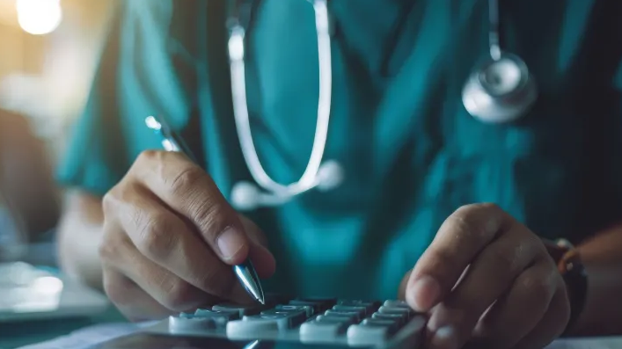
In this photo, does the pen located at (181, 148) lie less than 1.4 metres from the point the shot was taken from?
Yes

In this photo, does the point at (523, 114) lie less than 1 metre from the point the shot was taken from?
Yes

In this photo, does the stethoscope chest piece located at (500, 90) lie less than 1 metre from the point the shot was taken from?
Yes

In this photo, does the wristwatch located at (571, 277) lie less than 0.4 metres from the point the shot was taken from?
No

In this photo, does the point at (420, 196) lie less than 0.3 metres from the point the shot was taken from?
No

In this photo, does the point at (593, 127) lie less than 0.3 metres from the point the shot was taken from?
No

